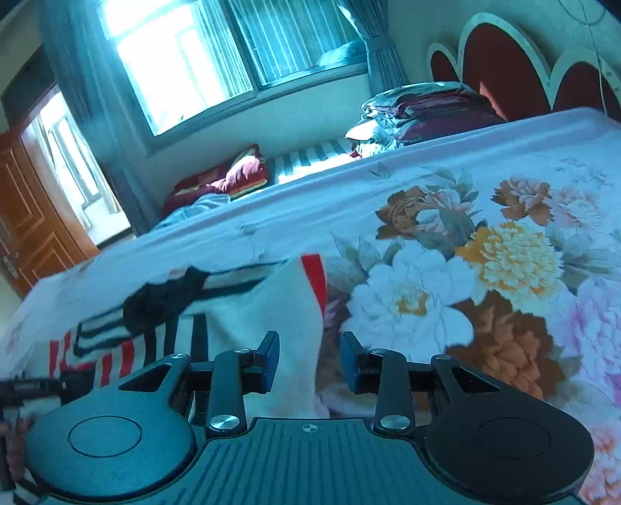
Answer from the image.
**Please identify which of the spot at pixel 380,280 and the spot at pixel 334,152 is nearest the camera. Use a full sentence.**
In this photo, of the spot at pixel 380,280 and the spot at pixel 334,152, the one closer to the camera is the spot at pixel 380,280.

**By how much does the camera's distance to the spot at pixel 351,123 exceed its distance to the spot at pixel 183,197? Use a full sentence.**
The camera's distance to the spot at pixel 351,123 is greater than its distance to the spot at pixel 183,197 by 28 cm.

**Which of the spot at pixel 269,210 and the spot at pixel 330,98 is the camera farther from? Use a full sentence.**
Between the spot at pixel 269,210 and the spot at pixel 330,98, the one lying at greater depth is the spot at pixel 330,98.

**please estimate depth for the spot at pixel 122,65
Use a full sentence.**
In this image, the depth of the spot at pixel 122,65 is roughly 135 cm.

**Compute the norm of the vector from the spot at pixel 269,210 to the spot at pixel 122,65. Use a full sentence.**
The estimated distance from the spot at pixel 122,65 to the spot at pixel 269,210 is 204 cm.

